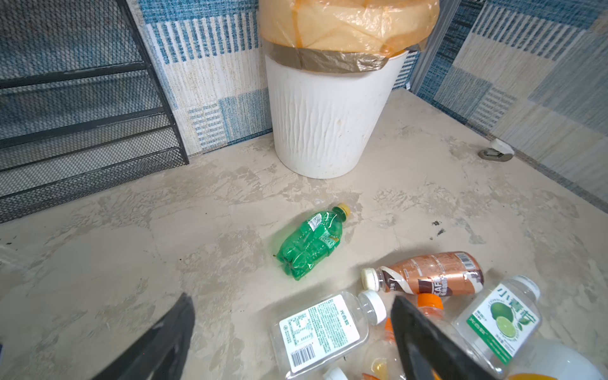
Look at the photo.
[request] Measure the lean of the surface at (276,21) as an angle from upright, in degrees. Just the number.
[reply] 3
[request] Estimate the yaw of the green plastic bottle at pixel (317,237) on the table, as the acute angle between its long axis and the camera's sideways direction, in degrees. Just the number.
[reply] 42
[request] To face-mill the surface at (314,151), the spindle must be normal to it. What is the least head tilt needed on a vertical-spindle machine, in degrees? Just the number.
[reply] 85
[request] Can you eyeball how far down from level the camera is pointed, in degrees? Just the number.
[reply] 51
